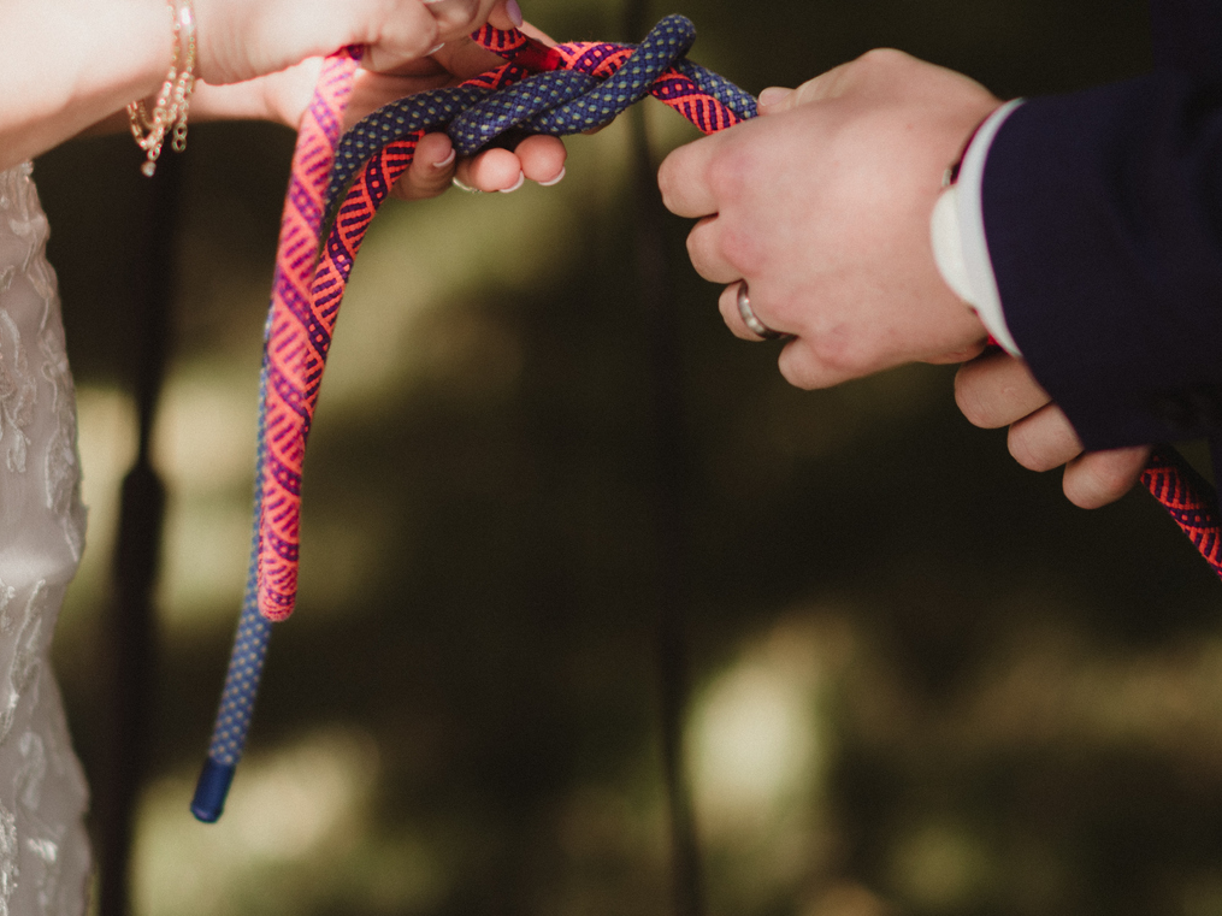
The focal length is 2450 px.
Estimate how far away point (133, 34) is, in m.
0.796
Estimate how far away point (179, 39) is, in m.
0.802
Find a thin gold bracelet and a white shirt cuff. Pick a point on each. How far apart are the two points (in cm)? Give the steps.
Thin gold bracelet: pixel (182, 54), depth ≈ 80.5 cm
White shirt cuff: pixel (972, 236), depth ≈ 72.4 cm
Gap across the image ≈ 25.6 cm
Depth gap = 80.5 - 72.4 = 8.1 cm
Straight-line distance = √(gap across the image² + depth gap²) = √(25.6² + 8.1²) = 26.9 cm
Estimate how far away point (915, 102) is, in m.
0.776
